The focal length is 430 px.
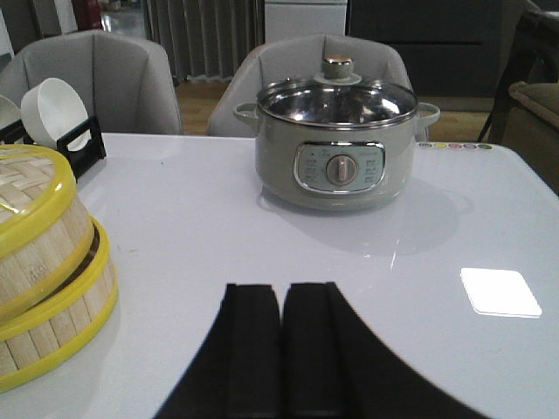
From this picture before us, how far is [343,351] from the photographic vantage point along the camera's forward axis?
86mm

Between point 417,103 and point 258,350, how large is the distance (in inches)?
23.04

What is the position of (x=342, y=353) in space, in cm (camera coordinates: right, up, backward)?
(1.3, -3.1, -8.5)

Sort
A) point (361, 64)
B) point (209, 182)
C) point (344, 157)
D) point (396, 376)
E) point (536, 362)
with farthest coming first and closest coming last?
point (361, 64), point (209, 182), point (344, 157), point (536, 362), point (396, 376)

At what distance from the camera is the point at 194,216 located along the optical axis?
0.623 meters

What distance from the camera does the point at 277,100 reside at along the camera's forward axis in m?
0.641

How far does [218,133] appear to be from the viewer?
0.932m

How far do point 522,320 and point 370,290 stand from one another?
154mm

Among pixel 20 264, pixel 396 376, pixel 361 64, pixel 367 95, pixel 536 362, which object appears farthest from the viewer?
pixel 361 64

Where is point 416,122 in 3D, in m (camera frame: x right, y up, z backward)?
(0.196, 0.108, -0.606)

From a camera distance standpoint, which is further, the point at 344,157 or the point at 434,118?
the point at 434,118

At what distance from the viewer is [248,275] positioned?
0.509 meters

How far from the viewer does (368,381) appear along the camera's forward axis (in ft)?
0.250

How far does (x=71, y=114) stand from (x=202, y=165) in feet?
0.774

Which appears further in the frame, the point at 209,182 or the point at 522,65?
the point at 522,65

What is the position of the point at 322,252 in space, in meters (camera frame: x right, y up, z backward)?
(0.059, -0.068, -0.548)

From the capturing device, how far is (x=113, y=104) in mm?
1005

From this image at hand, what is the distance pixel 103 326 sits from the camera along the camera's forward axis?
0.442 m

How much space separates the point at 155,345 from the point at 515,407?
12.74 inches

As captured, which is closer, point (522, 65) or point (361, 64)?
point (361, 64)

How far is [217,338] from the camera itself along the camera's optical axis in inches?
3.63

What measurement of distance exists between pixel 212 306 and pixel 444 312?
0.803ft

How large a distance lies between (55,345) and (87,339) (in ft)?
0.109
